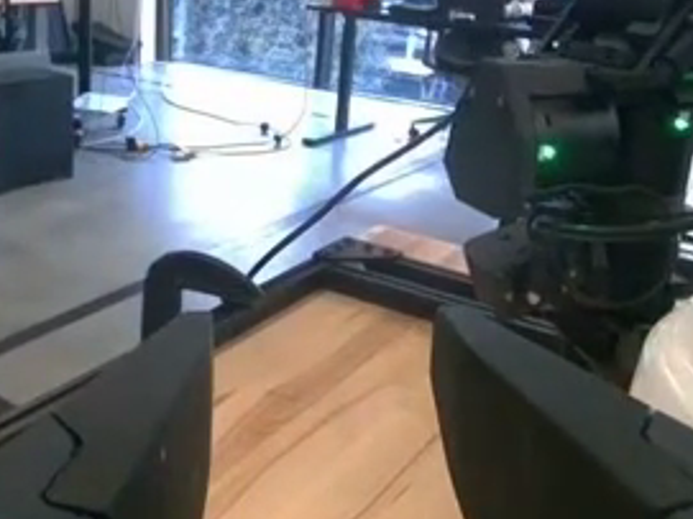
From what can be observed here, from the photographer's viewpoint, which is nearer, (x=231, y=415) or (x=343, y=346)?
(x=231, y=415)

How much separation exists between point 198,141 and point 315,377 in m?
3.882

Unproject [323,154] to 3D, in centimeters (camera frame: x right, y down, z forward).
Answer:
(-13.7, -57.6, 451.1)

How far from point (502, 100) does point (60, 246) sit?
9.330 ft

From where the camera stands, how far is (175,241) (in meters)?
3.153

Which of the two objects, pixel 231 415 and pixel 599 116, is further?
pixel 231 415

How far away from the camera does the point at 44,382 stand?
211.7 centimetres

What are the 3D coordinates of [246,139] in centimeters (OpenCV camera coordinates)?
(-55.0, -65.5, 443.8)

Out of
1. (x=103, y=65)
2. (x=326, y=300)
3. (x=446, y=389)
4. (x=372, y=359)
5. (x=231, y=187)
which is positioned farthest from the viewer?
(x=103, y=65)

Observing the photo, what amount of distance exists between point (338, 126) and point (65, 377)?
2.706 meters

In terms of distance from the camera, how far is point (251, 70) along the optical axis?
535.2cm

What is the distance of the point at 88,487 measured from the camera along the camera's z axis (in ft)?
0.199

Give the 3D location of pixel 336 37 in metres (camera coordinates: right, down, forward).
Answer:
(-0.071, -1.339, 4.915)

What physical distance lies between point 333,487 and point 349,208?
3065 mm

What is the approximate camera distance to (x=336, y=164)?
4.301 metres

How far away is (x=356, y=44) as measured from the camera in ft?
14.722

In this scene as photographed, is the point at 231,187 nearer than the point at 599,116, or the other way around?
the point at 599,116

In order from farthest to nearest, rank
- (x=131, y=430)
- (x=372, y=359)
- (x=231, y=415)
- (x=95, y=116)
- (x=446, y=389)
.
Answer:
(x=95, y=116) > (x=372, y=359) > (x=231, y=415) > (x=446, y=389) > (x=131, y=430)

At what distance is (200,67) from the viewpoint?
217.19 inches

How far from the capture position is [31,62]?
3.557 meters

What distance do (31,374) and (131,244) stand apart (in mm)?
1007

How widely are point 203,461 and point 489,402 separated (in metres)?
0.033

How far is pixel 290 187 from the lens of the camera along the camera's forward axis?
3908 millimetres
